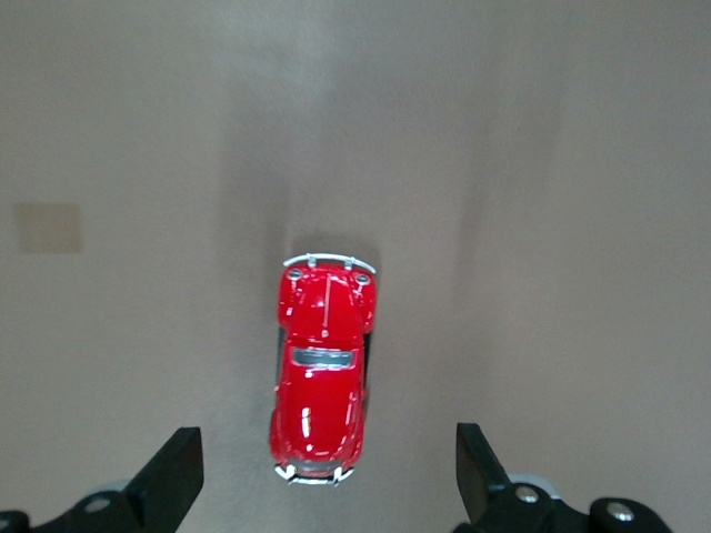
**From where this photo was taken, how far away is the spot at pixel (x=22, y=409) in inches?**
It's 8.1 in away.

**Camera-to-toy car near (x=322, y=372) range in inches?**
Around 7.2 in.

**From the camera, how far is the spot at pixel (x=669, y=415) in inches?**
Approximately 9.2 in.

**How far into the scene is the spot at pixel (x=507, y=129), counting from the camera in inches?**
That's 8.1 in.

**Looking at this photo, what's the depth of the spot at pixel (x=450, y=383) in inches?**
The spot at pixel (x=450, y=383) sits about 8.7 in away.

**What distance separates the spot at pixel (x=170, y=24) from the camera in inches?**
7.3 in from the camera.

